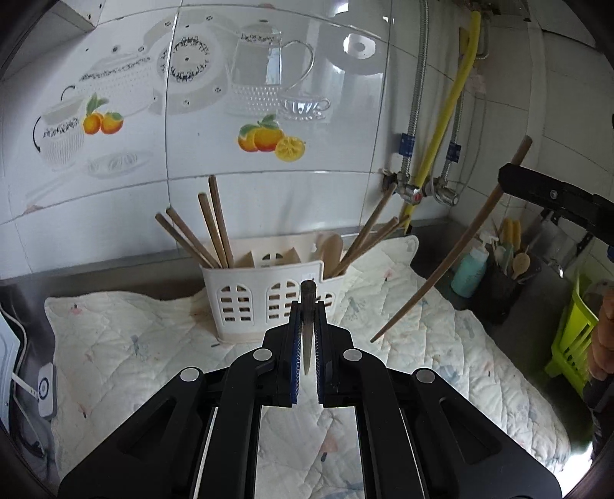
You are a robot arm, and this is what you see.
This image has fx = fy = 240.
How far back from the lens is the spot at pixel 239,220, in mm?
347 millimeters

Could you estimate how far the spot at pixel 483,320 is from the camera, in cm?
41.2 centimeters

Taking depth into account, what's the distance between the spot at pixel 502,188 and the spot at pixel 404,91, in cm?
34.6 centimeters

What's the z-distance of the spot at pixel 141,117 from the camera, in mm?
206 millimeters

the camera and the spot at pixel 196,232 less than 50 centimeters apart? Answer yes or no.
yes

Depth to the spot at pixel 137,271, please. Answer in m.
0.280 meters

